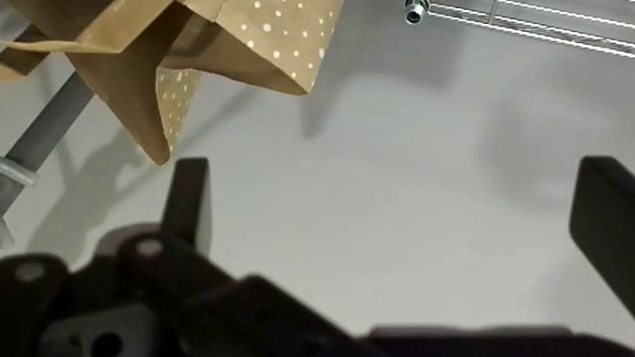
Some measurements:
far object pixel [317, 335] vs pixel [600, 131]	pixel [600, 131]
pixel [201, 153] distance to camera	77.5 cm
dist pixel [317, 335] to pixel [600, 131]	82.2 cm
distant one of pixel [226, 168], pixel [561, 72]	pixel [561, 72]
